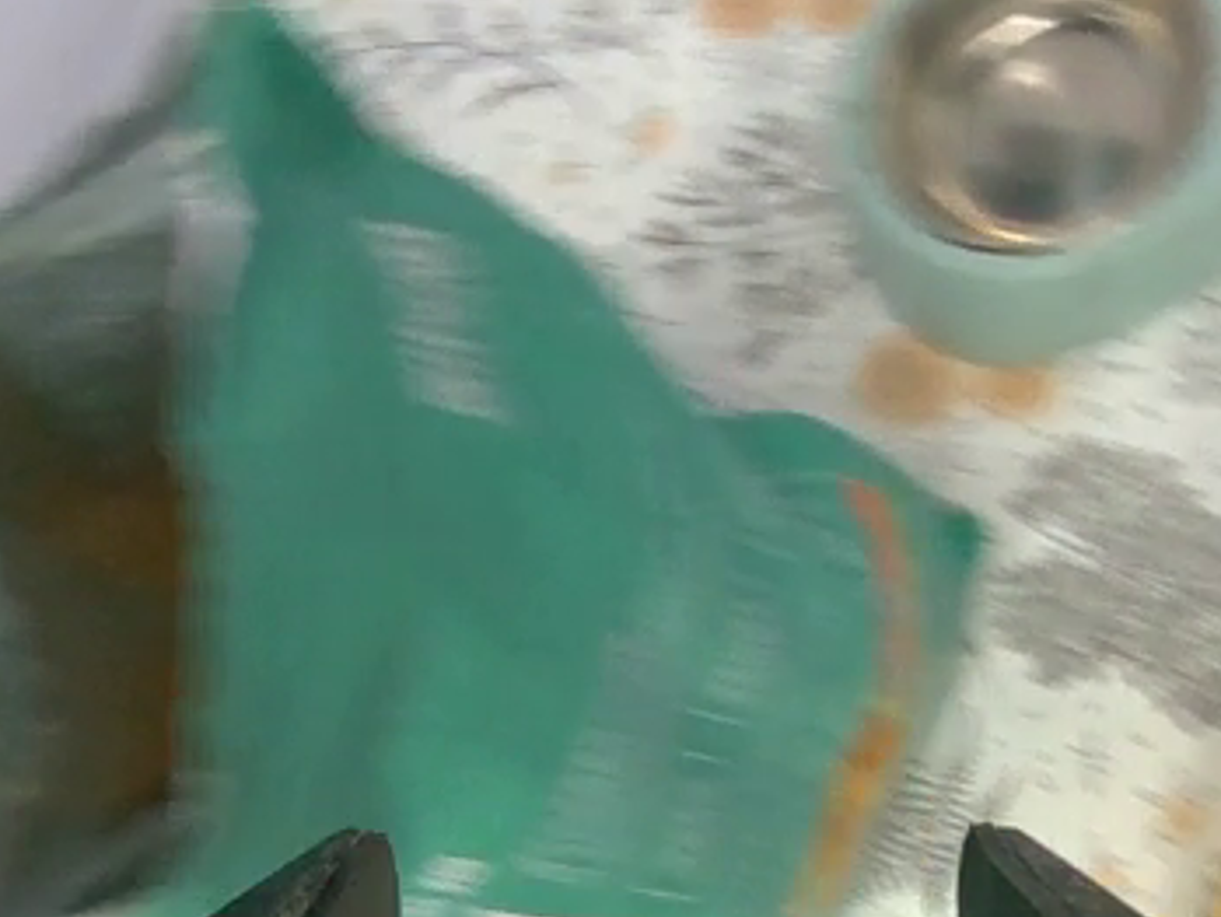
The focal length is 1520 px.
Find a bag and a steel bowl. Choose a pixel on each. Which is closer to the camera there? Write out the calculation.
Bag: at (271, 547), depth ~ 20.7 cm
Steel bowl: at (1044, 75), depth ~ 53.8 cm
Depths: 20.7 < 53.8
Closer: bag
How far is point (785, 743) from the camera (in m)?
0.35
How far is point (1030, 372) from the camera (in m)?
0.55
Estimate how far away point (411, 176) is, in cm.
26.2
